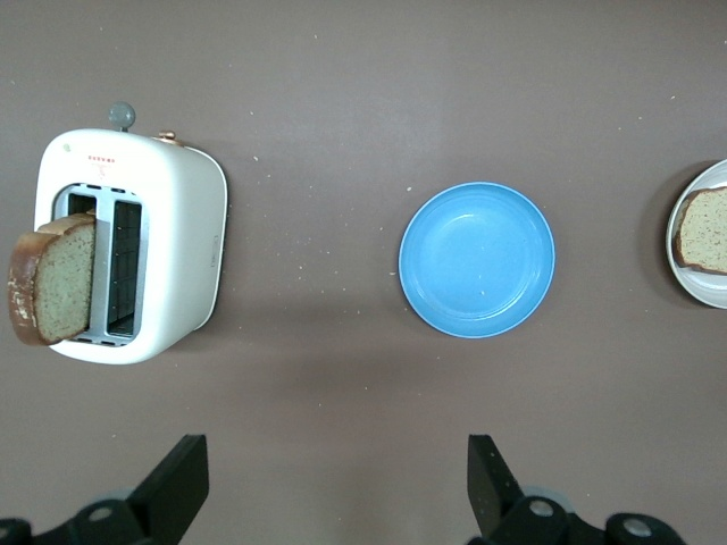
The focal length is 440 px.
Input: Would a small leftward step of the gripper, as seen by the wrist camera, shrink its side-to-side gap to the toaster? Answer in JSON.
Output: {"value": "yes"}
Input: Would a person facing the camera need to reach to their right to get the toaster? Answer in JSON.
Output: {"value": "yes"}
